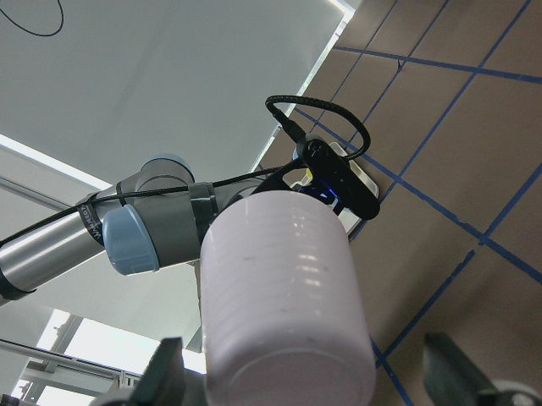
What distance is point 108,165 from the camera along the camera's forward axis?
1.91m

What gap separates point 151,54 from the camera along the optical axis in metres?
1.71

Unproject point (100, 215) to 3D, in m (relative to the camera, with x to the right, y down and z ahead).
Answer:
(-0.217, 0.015, 0.495)

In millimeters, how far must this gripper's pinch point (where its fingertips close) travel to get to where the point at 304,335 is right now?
31

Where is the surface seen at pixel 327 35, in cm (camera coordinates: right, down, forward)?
(25.5, -78.6, 183.9)

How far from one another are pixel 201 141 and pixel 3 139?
88.3 cm

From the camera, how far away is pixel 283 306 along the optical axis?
139mm

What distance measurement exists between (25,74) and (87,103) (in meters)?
0.26

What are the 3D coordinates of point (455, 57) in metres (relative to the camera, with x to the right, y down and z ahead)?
(0.362, -0.290, 0.781)

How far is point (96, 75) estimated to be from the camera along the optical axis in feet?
5.59

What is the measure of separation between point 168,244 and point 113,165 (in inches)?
66.02

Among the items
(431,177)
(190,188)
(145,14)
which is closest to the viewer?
(190,188)

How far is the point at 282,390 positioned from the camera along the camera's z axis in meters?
0.14

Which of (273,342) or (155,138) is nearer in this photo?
(273,342)

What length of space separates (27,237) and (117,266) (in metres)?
0.19

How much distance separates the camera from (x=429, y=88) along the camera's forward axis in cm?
80.8

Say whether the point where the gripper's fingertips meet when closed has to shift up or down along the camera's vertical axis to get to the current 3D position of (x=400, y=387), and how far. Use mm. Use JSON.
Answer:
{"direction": "down", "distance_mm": 209}

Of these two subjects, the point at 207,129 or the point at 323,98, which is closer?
the point at 323,98

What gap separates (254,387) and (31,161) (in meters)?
2.18

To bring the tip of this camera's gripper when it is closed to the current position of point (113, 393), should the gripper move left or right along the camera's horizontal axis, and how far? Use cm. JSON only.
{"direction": "left", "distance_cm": 7.7}

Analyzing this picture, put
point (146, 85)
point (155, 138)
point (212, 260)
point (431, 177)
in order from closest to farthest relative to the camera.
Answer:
1. point (212, 260)
2. point (431, 177)
3. point (146, 85)
4. point (155, 138)

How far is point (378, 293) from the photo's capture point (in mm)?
682

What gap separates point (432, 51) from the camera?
0.85 meters

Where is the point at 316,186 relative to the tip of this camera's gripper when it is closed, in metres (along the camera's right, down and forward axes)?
(0.024, -0.071, 0.166)

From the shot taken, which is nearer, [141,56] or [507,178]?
[507,178]

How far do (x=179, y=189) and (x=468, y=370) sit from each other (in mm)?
360

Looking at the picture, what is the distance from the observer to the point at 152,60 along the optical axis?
1.72 m
